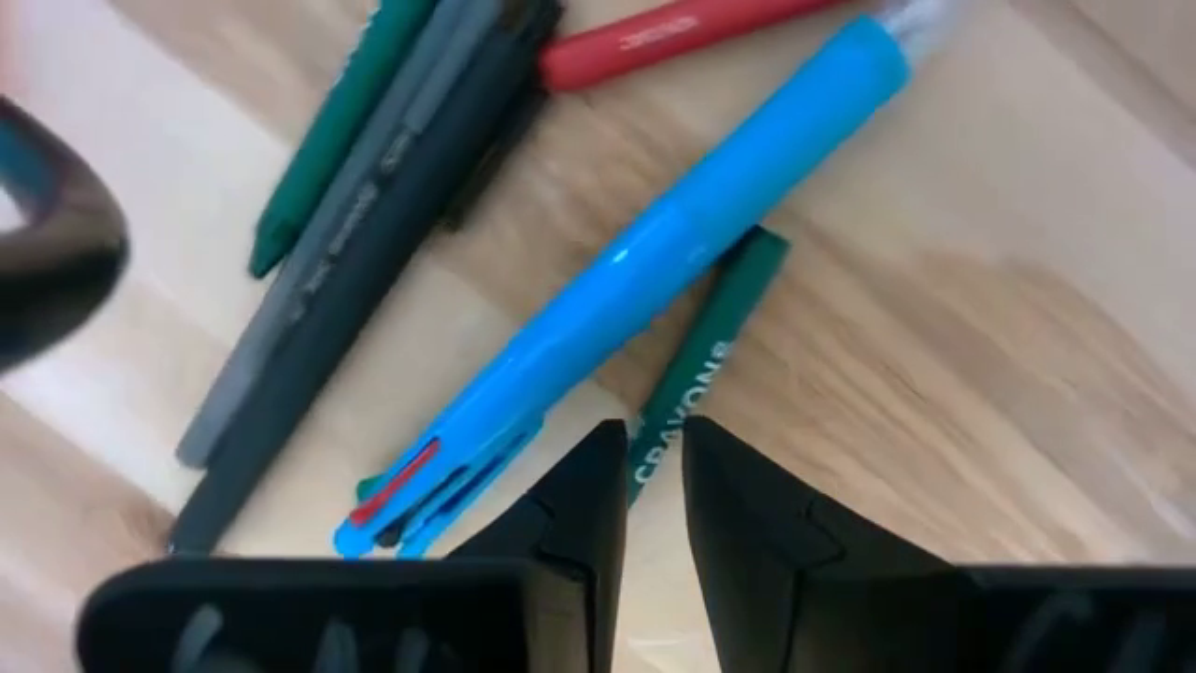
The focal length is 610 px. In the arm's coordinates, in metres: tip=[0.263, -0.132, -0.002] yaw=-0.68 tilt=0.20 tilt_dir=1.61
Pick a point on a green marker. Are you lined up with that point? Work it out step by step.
Green marker: at (707, 365)
Going straight down, the gripper lands at: (659, 438)
Gap right in the image ≈ 0.008 m
Gap up in the image ≈ 0.014 m
Image right, in the arm's axes = (cos(yaw), sin(yaw)) = (cos(-0.68), sin(-0.68)) = (0.778, -0.629)
Image up, in the arm's axes = (-sin(yaw), cos(yaw)) = (0.629, 0.778)
Move = gap right · image right + gap up · image up = 0.008 · (0.778, -0.629) + 0.014 · (0.629, 0.778) = (0.015, 0.006) m
New position = tip + move = (0.263, -0.132) + (0.015, 0.006) = (0.278, -0.126) m
Length of the move = √(0.015² + 0.006²) = 0.016 m
Lined up (within 0.02 m)? 0.016 < 0.02, so yes
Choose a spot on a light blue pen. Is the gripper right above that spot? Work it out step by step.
Light blue pen: at (653, 281)
Going straight down, the gripper lands at: (659, 438)
Gap right in the image ≈ -0.001 m
Gap up in the image ≈ 0.030 m
Image right, in the arm's axes = (cos(yaw), sin(yaw)) = (cos(-0.68), sin(-0.68)) = (0.778, -0.629)
Image up, in the arm's axes = (-sin(yaw), cos(yaw)) = (0.629, 0.778)
Move = gap right · image right + gap up · image up = -0.001 · (0.778, -0.629) + 0.030 · (0.629, 0.778) = (0.018, 0.024) m
New position = tip + move = (0.263, -0.132) + (0.018, 0.024) = (0.281, -0.108) m
Length of the move = √(0.018² + 0.024²) = 0.030 m
Lined up (within 0.02 m)? 0.030 ≥ 0.02, so no
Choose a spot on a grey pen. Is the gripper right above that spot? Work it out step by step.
Grey pen: at (337, 243)
Going straight down, the gripper lands at: (659, 438)
Gap right in the image ≈ -0.060 m
Gap up in the image ≈ 0.036 m
Image right, in the arm's axes = (cos(yaw), sin(yaw)) = (cos(-0.68), sin(-0.68)) = (0.778, -0.629)
Image up, in the arm's axes = (-sin(yaw), cos(yaw)) = (0.629, 0.778)
Move = gap right · image right + gap up · image up = -0.060 · (0.778, -0.629) + 0.036 · (0.629, 0.778) = (-0.024, 0.066) m
New position = tip + move = (0.263, -0.132) + (-0.024, 0.066) = (0.239, -0.066) m
Length of the move = √((-0.024)² + 0.066²) = 0.070 m
Lined up (within 0.02 m)? 0.070 ≥ 0.02, so no
